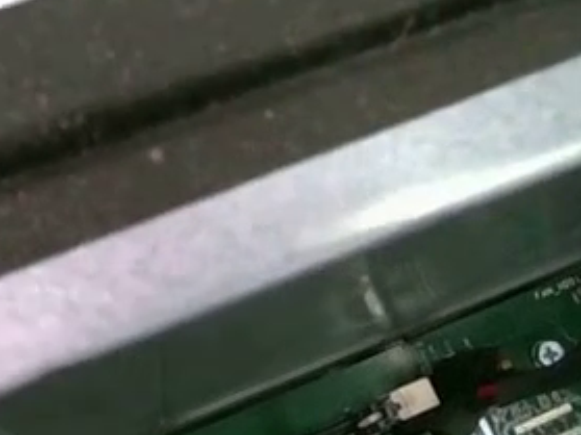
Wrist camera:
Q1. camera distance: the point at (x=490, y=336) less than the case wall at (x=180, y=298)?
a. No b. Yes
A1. a

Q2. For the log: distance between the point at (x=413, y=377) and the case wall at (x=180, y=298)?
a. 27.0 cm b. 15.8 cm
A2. b

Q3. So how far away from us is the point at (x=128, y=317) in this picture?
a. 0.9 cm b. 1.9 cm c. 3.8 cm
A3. c

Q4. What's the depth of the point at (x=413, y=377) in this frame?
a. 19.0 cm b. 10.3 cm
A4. a

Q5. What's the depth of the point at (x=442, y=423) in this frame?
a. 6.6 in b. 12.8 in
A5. a

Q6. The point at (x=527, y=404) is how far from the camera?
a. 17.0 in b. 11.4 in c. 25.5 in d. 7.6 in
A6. d

